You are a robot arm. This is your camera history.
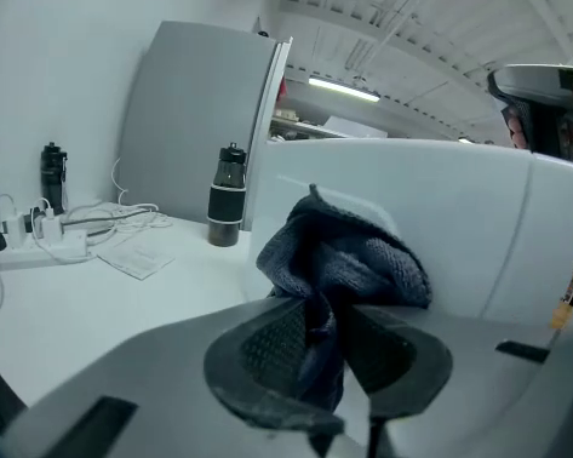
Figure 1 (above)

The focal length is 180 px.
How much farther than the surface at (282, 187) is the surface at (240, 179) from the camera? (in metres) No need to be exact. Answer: About 0.26 m further away.
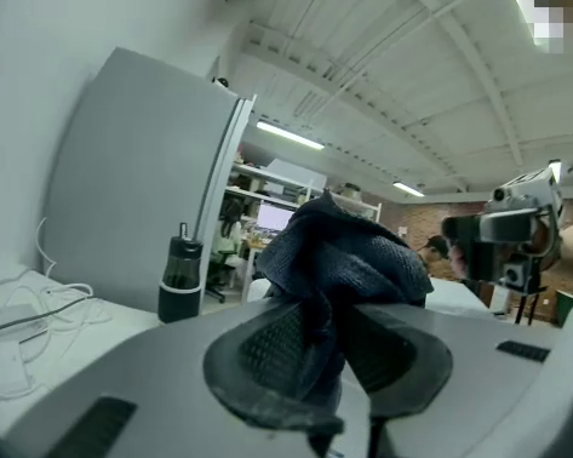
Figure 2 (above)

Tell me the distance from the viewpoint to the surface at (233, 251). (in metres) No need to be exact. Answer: 2.25 m or so.
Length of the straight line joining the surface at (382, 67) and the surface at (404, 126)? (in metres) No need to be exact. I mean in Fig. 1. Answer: It comes to 1.68 m.
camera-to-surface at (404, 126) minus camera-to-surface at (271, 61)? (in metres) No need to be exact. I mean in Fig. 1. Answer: It's 2.55 m farther away.
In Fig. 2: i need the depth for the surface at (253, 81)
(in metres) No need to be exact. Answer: Close to 2.20 m.
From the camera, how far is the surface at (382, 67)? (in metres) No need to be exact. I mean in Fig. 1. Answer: The depth is 1.88 m.
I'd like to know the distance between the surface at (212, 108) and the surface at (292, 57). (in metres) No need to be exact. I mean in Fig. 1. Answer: approx 2.99 m
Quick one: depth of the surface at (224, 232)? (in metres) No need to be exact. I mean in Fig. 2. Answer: It's 2.19 m away.
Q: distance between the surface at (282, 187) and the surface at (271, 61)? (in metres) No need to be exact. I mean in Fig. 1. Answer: Just about 0.67 m.
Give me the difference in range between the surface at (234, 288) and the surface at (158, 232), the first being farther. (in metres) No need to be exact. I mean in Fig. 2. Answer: The surface at (234, 288) is farther by 2.09 m.
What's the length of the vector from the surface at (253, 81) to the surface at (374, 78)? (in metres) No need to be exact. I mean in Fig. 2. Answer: The distance is about 1.71 m.
